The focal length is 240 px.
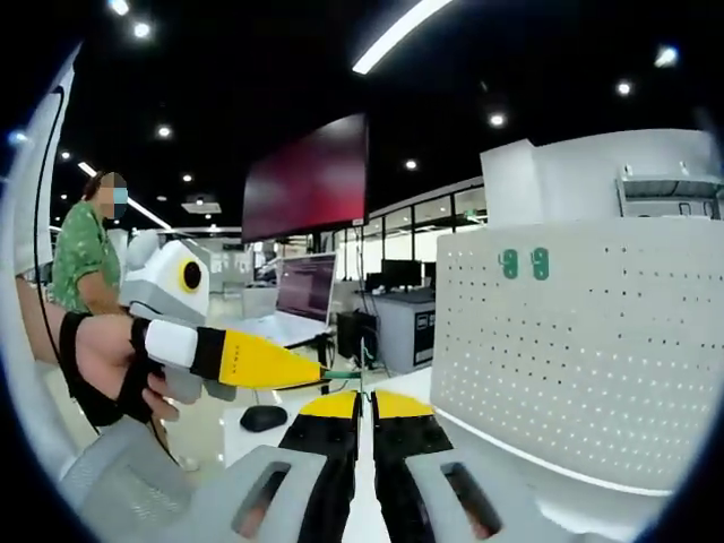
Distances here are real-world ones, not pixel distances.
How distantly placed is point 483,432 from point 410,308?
6.380ft

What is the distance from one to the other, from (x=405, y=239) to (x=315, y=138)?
169.29 inches

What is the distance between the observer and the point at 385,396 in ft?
0.328

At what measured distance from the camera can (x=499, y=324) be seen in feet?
1.088

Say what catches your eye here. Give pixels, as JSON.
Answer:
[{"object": "plate", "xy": [588, 351]}]

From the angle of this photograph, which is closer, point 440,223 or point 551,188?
point 551,188

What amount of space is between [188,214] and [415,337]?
20.133ft

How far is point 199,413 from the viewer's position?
1.380 meters

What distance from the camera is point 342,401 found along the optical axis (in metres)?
0.094

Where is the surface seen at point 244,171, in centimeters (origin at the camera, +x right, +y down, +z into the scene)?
(-211.0, -189.1, 347.6)

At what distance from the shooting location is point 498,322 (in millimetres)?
334

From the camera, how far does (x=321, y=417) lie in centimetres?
7.7

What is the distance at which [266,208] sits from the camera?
2.584 ft

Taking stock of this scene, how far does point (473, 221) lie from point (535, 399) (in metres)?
3.701

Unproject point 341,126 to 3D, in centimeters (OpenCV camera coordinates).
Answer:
(-7.6, -46.8, 61.7)

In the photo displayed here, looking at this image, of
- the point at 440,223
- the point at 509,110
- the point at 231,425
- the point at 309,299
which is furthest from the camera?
the point at 440,223

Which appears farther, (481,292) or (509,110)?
(509,110)

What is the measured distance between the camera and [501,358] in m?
0.324
